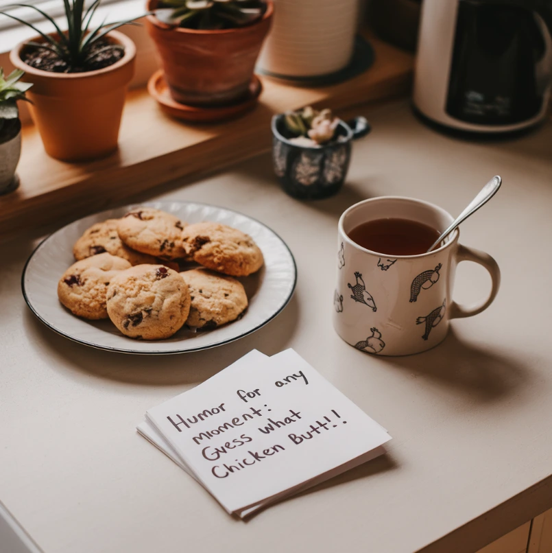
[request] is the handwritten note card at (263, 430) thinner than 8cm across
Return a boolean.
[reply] False
